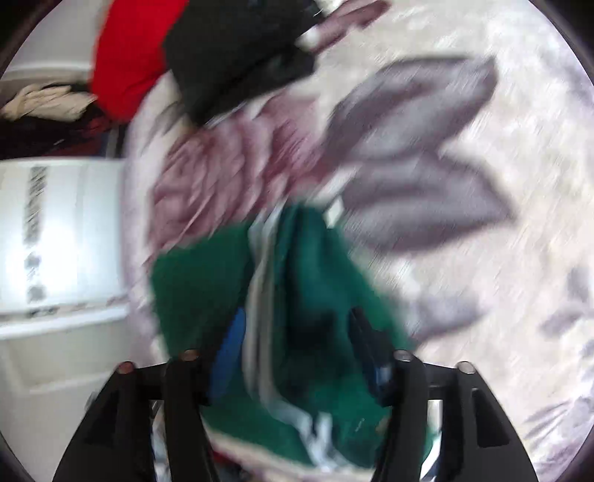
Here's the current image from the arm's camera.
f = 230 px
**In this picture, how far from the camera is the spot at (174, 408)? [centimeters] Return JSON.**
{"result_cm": 4.7}

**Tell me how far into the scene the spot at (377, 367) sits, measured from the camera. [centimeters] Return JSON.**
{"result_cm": 6.9}

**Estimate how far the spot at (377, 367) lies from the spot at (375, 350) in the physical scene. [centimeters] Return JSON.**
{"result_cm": 1.0}

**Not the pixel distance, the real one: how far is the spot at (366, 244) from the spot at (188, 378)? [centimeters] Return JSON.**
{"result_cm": 19.2}

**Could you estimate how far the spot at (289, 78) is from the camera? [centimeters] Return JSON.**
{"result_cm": 21.8}

